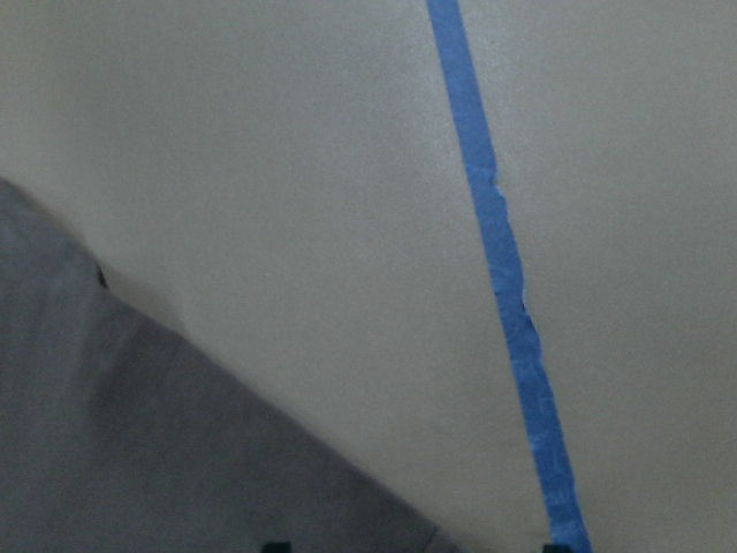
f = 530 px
**How far back from the lens is the spot at pixel 149,179 (cm)? Leave out the unit.**
18.7

**How far back from the lens is the spot at pixel 298,521 (cm)? Leave out the unit.**
16.5

**How far back from the lens is the spot at pixel 609,224 (cm)? Leave out the unit.**
16.6

**How far back from the lens is the spot at pixel 5,133 (cm)? Leave out the unit.**
19.7

**How far back from the lens is the spot at pixel 361,176 (cm)? Leave out the unit.**
17.8

**How far back from the lens is the spot at pixel 181,419 (cm)? Leave out the unit.**
17.3

**In the actual world, the spot at pixel 298,521 is how far from the spot at pixel 609,224 (cm)? Leave out the unit.**
13.4

